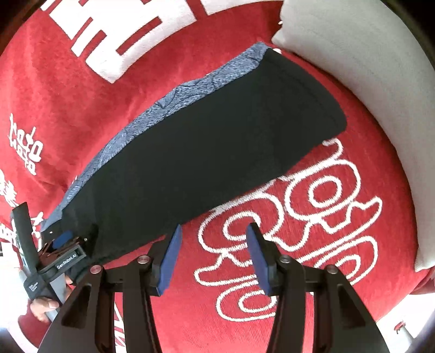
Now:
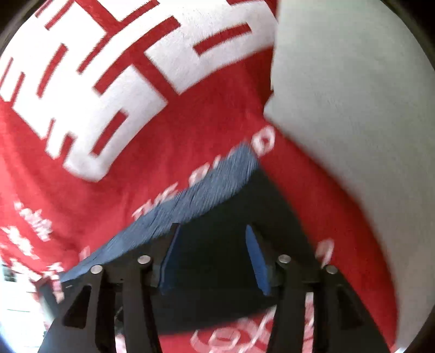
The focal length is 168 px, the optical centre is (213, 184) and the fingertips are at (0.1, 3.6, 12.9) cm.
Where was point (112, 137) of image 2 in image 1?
[142, 38]
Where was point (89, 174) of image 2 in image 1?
[107, 71]
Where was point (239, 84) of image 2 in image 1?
[255, 18]
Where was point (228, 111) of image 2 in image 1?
[243, 36]
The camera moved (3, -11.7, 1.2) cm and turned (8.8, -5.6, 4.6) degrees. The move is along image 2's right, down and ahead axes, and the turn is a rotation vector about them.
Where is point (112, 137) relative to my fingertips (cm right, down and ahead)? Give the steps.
In image 1: (142, 38)
Lens distortion: too large to triangulate
Depth by eye ~ 18.6 cm
Right of the camera ~ -13.4 cm
Down from the camera ~ -6.3 cm
From the fingertips = (right, down, depth) - fingertips = (-13.4, -6.3, 18.6) - (0.1, 3.6, 12.9) = (-13.5, -9.9, 5.7) cm
Between the fingers? no
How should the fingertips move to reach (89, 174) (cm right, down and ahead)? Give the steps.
In image 1: (107, 71)
Lens distortion: too large to triangulate
Depth by eye ~ 20.9 cm
Right of the camera ~ -19.6 cm
Down from the camera ~ -1.7 cm
From the fingertips = (right, down, depth) - fingertips = (-19.6, -1.7, 20.9) - (0.1, 3.6, 12.9) = (-19.7, -5.3, 8.0) cm
Between the fingers? no
